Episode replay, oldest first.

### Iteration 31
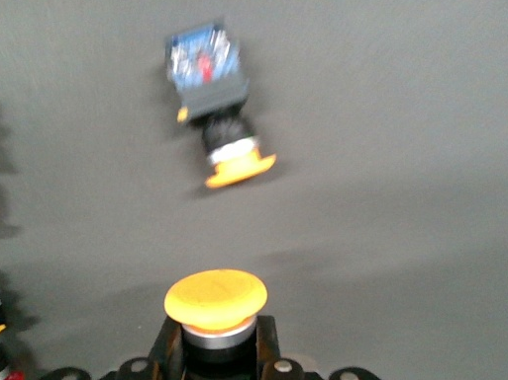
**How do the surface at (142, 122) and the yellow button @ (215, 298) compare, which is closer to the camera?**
the yellow button @ (215, 298)

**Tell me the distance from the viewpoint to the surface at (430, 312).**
25.5 centimetres


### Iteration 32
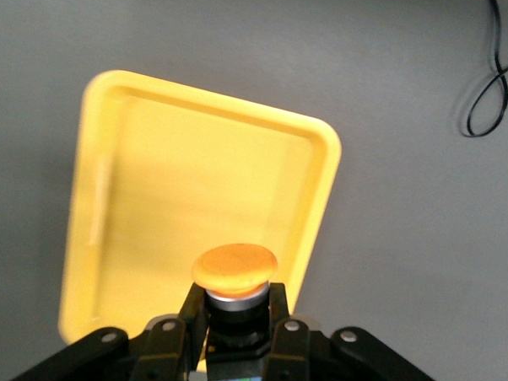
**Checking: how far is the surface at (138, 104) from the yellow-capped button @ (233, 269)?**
26.9 centimetres

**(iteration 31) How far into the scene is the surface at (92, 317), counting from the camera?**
23.2 centimetres


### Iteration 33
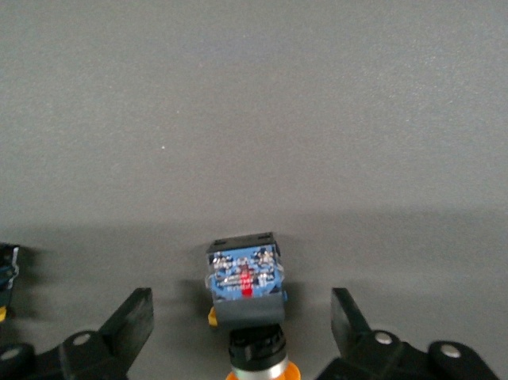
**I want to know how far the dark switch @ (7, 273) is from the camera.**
16.2 centimetres


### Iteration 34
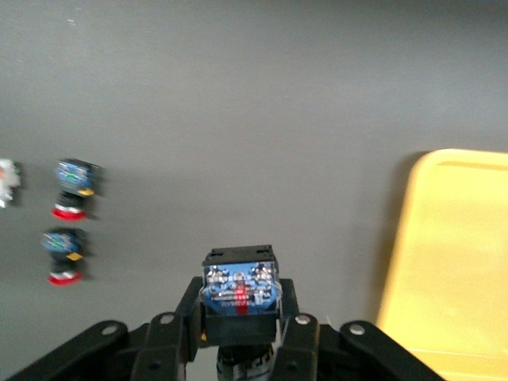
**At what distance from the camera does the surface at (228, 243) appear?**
43.7 centimetres

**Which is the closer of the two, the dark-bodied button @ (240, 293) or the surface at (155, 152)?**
the dark-bodied button @ (240, 293)

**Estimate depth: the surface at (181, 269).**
45.0 centimetres

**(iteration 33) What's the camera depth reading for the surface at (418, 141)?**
16.8 centimetres

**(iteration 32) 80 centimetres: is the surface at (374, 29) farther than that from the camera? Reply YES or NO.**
NO

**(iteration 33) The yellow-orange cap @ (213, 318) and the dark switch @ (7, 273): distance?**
11.2 centimetres

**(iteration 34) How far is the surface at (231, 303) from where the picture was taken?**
13.9 centimetres

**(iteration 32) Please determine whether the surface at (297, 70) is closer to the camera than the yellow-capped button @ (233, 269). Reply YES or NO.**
NO

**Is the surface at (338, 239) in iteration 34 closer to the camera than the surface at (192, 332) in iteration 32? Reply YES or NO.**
NO

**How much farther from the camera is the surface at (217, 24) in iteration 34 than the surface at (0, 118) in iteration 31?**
15.6 centimetres

